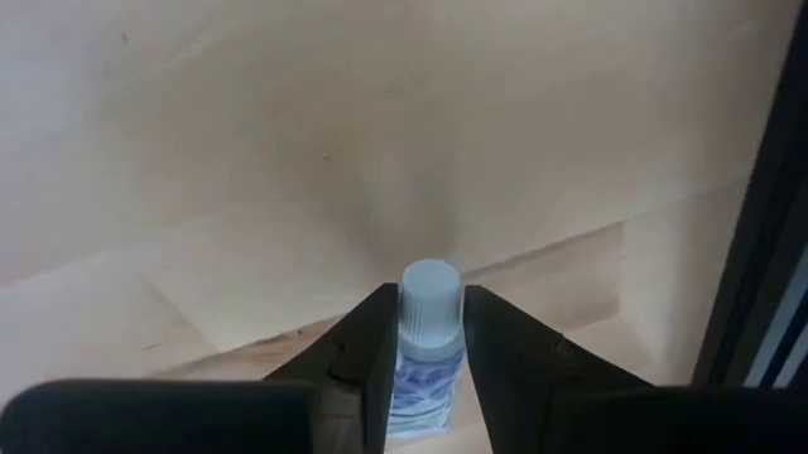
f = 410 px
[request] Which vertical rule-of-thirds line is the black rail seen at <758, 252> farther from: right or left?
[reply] left
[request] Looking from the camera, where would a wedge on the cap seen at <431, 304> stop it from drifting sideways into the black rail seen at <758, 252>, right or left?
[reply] right
